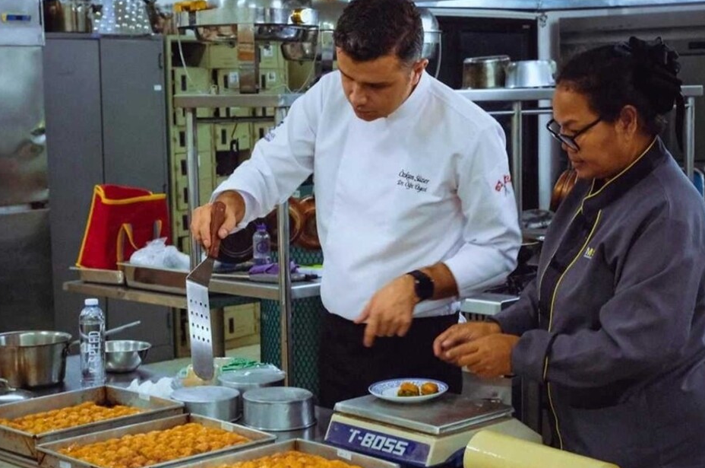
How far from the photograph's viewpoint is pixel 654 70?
228 cm

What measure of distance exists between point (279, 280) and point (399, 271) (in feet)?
3.62

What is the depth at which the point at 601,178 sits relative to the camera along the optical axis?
7.73 feet

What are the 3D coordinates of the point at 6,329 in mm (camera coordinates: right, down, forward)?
(-1920, 527, 6984)

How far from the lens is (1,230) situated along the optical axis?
22.6 feet

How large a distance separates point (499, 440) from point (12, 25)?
5.27m

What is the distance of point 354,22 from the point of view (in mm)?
2644

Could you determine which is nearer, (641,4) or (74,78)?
(641,4)

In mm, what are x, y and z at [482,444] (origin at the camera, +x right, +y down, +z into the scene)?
(228, 369, 2209)

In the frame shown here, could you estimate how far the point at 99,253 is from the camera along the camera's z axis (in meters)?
4.75

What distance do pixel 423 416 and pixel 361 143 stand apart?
78 cm

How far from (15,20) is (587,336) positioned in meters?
5.27

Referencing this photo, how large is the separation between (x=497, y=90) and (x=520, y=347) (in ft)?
7.02

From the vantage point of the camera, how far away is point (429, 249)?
114 inches

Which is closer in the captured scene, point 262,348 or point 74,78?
point 262,348

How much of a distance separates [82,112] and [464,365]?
217 inches

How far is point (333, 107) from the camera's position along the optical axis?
3.02m

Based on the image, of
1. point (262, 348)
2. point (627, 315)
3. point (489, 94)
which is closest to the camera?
point (627, 315)

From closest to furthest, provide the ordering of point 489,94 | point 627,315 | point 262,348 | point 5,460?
point 627,315, point 5,460, point 489,94, point 262,348

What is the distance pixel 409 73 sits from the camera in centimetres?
276

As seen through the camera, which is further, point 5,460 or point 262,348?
point 262,348

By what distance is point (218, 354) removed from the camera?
488 centimetres

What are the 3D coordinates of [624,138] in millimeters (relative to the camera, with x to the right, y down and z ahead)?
(493, -174, 2287)
